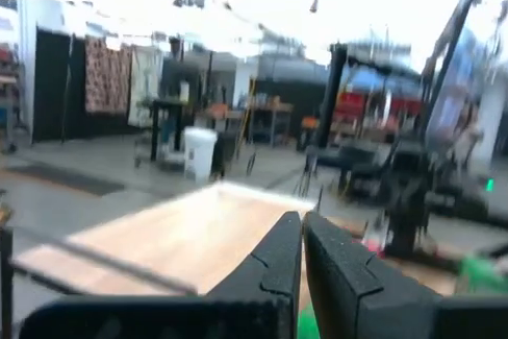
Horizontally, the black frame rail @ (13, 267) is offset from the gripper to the left.
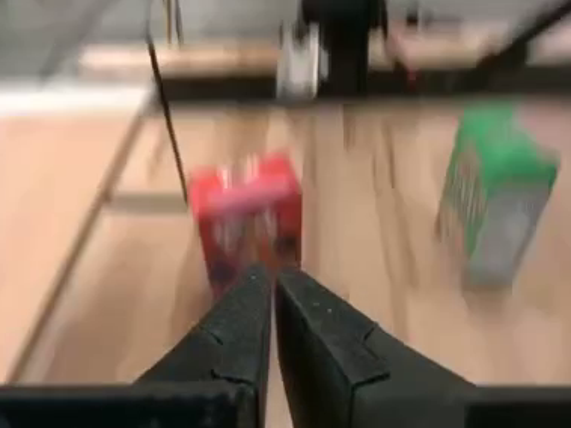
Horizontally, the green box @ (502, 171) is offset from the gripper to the right.
